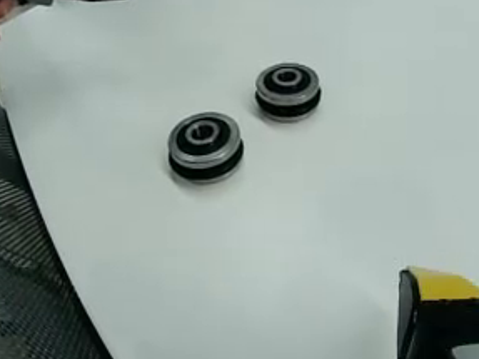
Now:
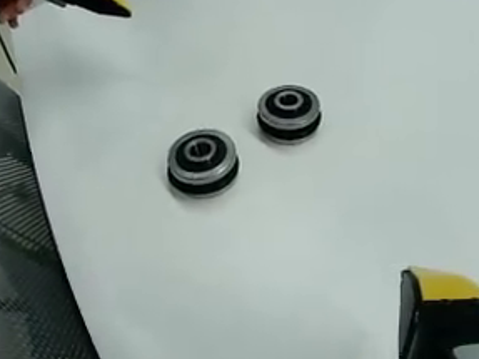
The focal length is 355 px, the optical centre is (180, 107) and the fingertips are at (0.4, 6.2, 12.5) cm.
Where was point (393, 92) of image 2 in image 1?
[387, 65]
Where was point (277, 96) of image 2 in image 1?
[275, 73]
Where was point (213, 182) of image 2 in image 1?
[216, 166]
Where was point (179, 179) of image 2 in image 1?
[181, 164]
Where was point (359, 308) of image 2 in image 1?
[363, 296]
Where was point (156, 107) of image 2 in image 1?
[148, 101]
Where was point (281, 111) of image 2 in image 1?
[280, 87]
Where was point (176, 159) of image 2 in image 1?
[177, 143]
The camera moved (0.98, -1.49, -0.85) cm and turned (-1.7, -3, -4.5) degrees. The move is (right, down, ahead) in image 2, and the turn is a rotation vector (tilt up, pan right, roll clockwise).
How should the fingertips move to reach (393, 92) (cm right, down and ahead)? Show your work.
Same point in image 1: (387, 65)
Lens distortion: large, but it has little effect on this depth
With the camera's turn undone = (387, 65) rotated by (1.7, 3, 4.5) degrees = (417, 70)
Disparity in x = 417 - 393 = 24 px
Pixels from centre = 417 - 180 = 237 px
Depth = (focal length × move right - pixels from centre × move ahead) / disparity = (355 × 0.98 - 237 × (-0.85)) / 24 = (347.9 - (-201.45)) / 24 = 549.35 / 24 = 22.9 cm
Right of the camera ≈ 15.7 cm
Down from the camera ≈ -1.1 cm
Offset = (right, down, depth) - fingertips = (15.7, -1.1, 22.9) - (0.4, 6.2, 12.5) = (15.3, -7.3, 10.4) cm
Between the fingers? no
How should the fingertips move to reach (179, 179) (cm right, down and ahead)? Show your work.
Same point in image 1: (181, 164)
Lens distortion: small
With the camera's turn undone = (181, 164) rotated by (1.7, 3, 4.5) degrees = (195, 154)
Disparity in y = 154 - 179 = -25 px
Pixels from centre = 154 - 107 = 47 px
Depth = (focal length × move down - pixels from centre × move ahead) / disparity = (355 × (-1.49) - 47 × (-0.85)) / (-25) = (-528.95 - (-39.95)) / (-25) = -489 / (-25) = 19.6 cm
Right of the camera = (x - centre x) × depth / focal length = (179 - 180) × 19.6 / 355 = -0.1 cm
Down from the camera = (y - centre y) × depth / focal length = (179 - 107) × 19.6 / 355 = 4.0 cm
Offset = (right, down, depth) - fingertips = (-0.1, 4.0, 19.6) - (0.4, 6.2, 12.5) = (-0.5, -2.2, 7.1) cm
Between the fingers? no
